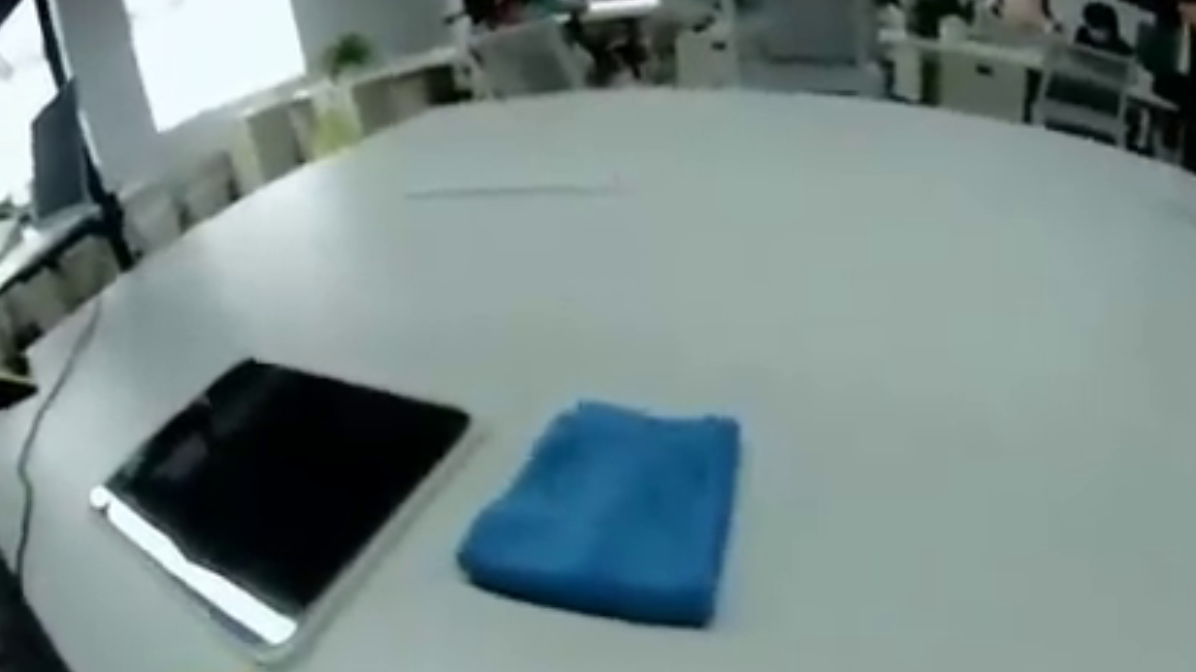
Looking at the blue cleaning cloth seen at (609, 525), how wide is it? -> about 92 mm
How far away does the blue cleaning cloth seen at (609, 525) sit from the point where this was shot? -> about 229 mm
